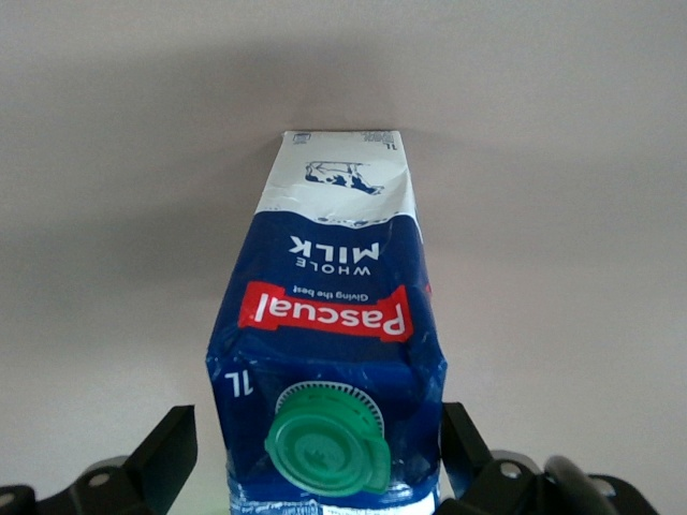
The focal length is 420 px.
**Question:** Find the green cap. Give the pixel, then the depth in cm. It may not be in the frame, in which case answer 'N/A'.
**Answer:** (327, 440), 10.7 centimetres

**Question:** Give an estimate of the distance between pixel (174, 115) and pixel (538, 438).
**Answer:** 45.4 centimetres

**Question:** What's the z-distance of pixel (422, 173) from the camera?
**Answer:** 28.0 centimetres

**Question:** distance the milk at pixel (327, 322) and pixel (629, 153)
It may not be in the frame, in which case answer 'N/A'.
**Answer:** 26.2 centimetres

